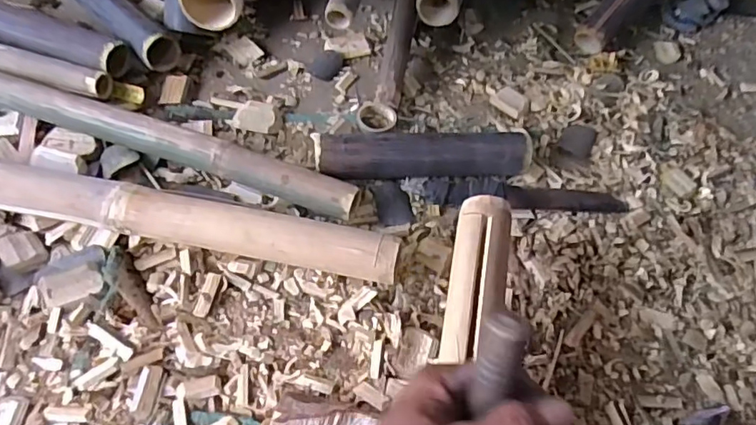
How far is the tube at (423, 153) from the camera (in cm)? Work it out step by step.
Edge pixels: (316, 155), (532, 155)
Physical span ≈ 27.5 cm
Apparent span = 532 − 316 = 216 px
Focal length ≈ 540 px
Depth = focal length × physical span ÷ apparent span = 540 × 27.5 ÷ 216 = 68.8 cm
